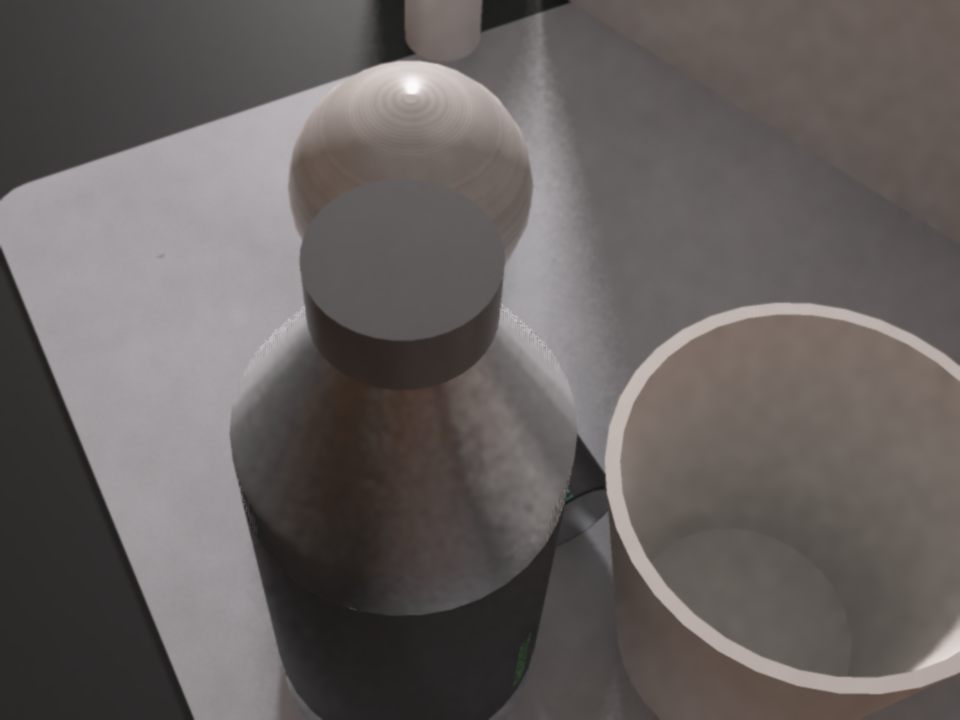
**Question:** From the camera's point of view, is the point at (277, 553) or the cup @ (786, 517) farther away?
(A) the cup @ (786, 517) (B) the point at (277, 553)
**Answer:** A

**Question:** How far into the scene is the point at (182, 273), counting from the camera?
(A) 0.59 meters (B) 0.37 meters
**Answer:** B

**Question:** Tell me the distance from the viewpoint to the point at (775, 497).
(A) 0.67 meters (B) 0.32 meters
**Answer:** B

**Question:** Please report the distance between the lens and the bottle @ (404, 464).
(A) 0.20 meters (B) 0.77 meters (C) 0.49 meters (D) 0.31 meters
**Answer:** A

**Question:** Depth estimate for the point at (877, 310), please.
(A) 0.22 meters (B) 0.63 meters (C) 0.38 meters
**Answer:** C

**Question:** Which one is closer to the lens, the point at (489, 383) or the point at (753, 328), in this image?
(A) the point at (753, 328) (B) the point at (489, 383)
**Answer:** B

